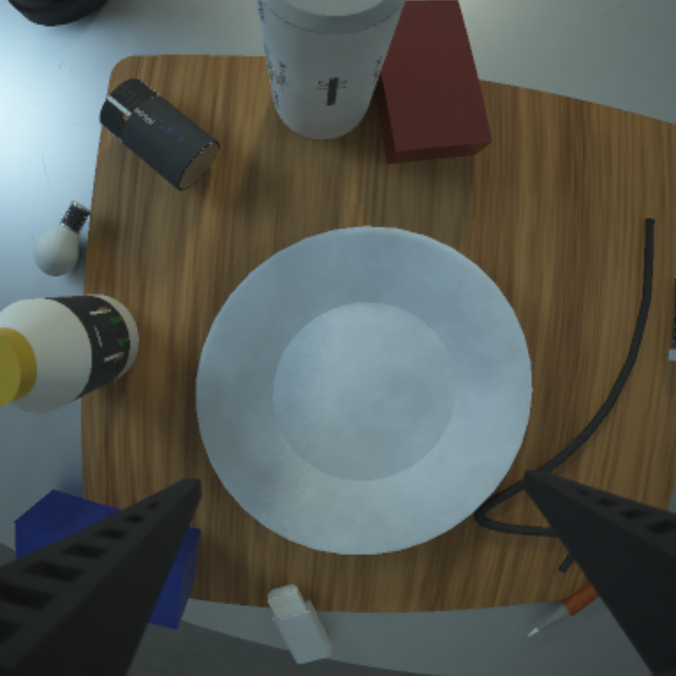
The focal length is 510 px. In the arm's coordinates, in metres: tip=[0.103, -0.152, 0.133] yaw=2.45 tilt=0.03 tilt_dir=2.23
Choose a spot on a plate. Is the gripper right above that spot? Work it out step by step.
Plate: pixel (363, 389)
Spot straight below the gripper: (334, 374)
Gap right in the image ≈ 0.015 m
Gap up in the image ≈ -0.009 m
Image right, in the arm's axes = (cos(yaw), sin(yaw)) = (cos(2.45), sin(2.45)) = (-0.770, 0.638)
Image up, in the arm's axes = (-sin(yaw), cos(yaw)) = (-0.638, -0.770)
Move = gap right * image right + gap up * image up = 0.015 * (-0.770, 0.638) + (-0.009) * (-0.638, -0.770) = (-0.006, 0.017) m
Goal = tip + move = (0.103, -0.152) + (-0.006, 0.017) = (0.097, -0.135) m
Distance to move = sqrt((-0.006)^2 + 0.017^2) = 0.018 m
Lined up (within 0.02 m)? 0.018 < 0.02, so yes
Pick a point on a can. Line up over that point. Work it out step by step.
Can: pixel (328, 14)
Spot straight below the gripper: (334, 374)
Gap right in the image ≈ -0.008 m
Gap up in the image ≈ 0.131 m
Image right, in the arm's axes = (cos(yaw), sin(yaw)) = (cos(2.45), sin(2.45)) = (-0.770, 0.638)
Image up, in the arm's axes = (-sin(yaw), cos(yaw)) = (-0.638, -0.770)
Move = gap right * image right + gap up * image up = -0.008 * (-0.770, 0.638) + 0.131 * (-0.638, -0.770) = (-0.077, -0.106) m
Goal = tip + move = (0.103, -0.152) + (-0.077, -0.106) = (0.026, -0.258) m
Distance to move = sqrt((-0.077)^2 + (-0.106)^2) = 0.131 m
Lined up before moving (within 0.02 m)? 0.131 >= 0.02, so no
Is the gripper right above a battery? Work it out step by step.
Battery: pixel (159, 132)
Spot straight below the gripper: (334, 374)
Gap right in the image ≈ -0.088 m
Gap up in the image ≈ 0.125 m
Image right, in the arm's axes = (cos(yaw), sin(yaw)) = (cos(2.45), sin(2.45)) = (-0.770, 0.638)
Image up, in the arm's axes = (-sin(yaw), cos(yaw)) = (-0.638, -0.770)
Move = gap right * image right + gap up * image up = -0.088 * (-0.770, 0.638) + 0.125 * (-0.638, -0.770) = (-0.012, -0.152) m
Goal = tip + move = (0.103, -0.152) + (-0.012, -0.152) = (0.091, -0.304) m
Distance to move = sqrt((-0.012)^2 + (-0.152)^2) = 0.152 m
Lined up (within 0.02 m)? 0.152 >= 0.02, so no
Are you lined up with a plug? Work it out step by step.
Plug: pixel (298, 624)
Spot straight below the gripper: (334, 374)
Gap right in the image ≈ -0.023 m
Gap up in the image ≈ -0.156 m
Image right, in the arm's axes = (cos(yaw), sin(yaw)) = (cos(2.45), sin(2.45)) = (-0.770, 0.638)
Image up, in the arm's axes = (-sin(yaw), cos(yaw)) = (-0.638, -0.770)
Move = gap right * image right + gap up * image up = -0.023 * (-0.770, 0.638) + (-0.156) * (-0.638, -0.770) = (0.117, 0.105) m
Goal = tip + move = (0.103, -0.152) + (0.117, 0.105) = (0.220, -0.047) m
Distance to move = sqrt(0.117^2 + 0.105^2) = 0.157 m
Lined up (within 0.02 m)? 0.157 >= 0.02, so no
